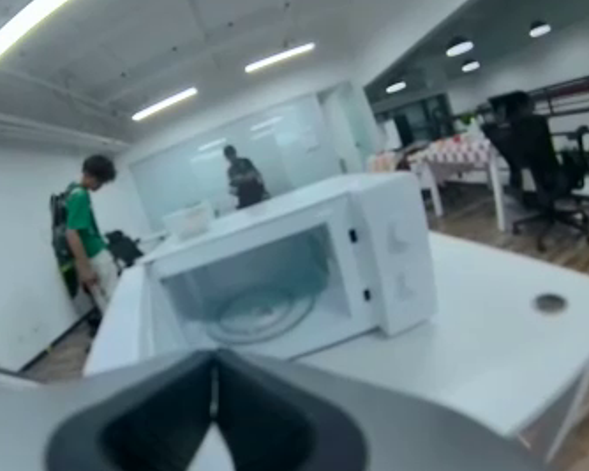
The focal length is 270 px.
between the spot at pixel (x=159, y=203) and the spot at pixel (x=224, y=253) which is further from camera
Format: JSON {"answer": "spot at pixel (x=159, y=203)"}
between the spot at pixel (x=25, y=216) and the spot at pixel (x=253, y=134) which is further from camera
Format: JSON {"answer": "spot at pixel (x=253, y=134)"}
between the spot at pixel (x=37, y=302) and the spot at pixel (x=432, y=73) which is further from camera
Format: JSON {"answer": "spot at pixel (x=432, y=73)"}
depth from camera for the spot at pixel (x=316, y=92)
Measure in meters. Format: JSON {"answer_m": 5.14}
